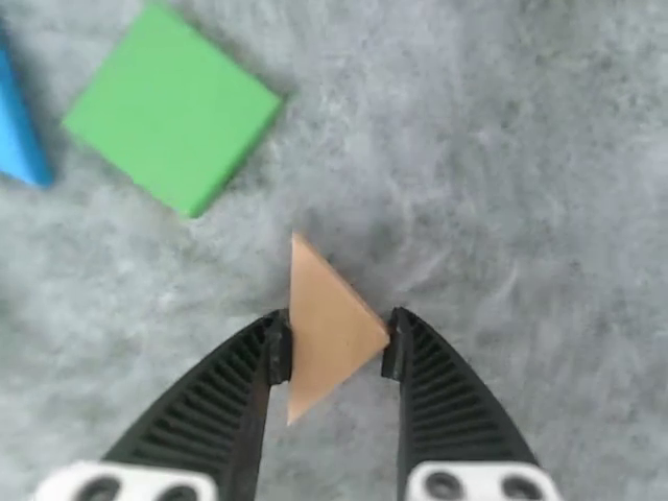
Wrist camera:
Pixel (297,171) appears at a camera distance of 12 cm.
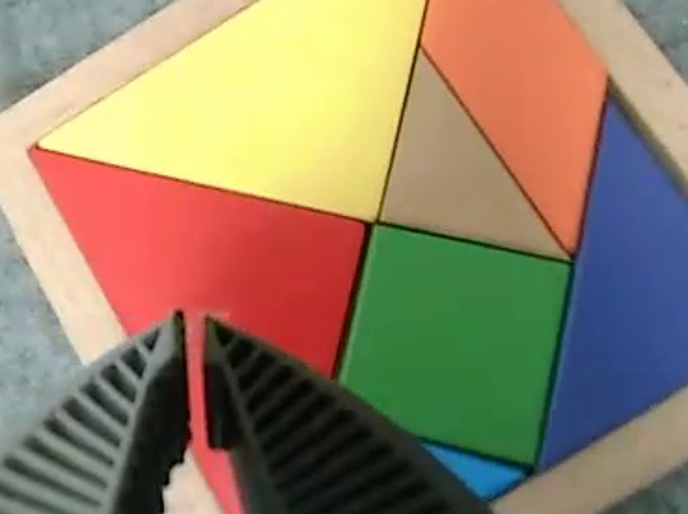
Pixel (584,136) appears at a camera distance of 16 cm.
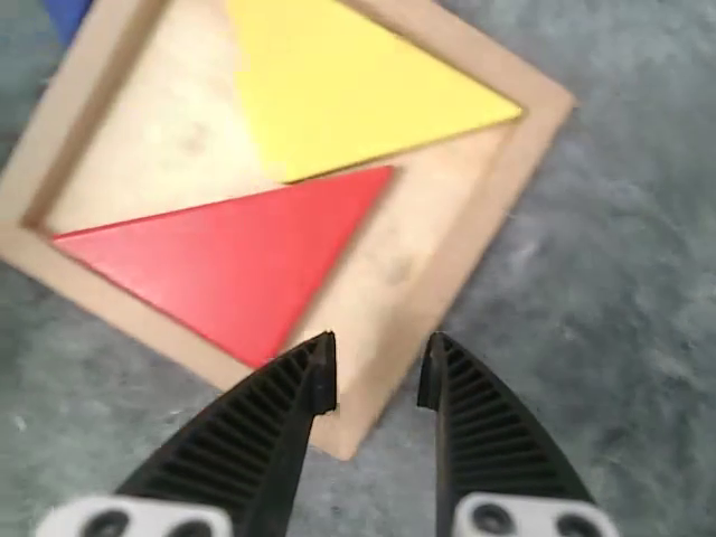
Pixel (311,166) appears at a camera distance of 14 cm.
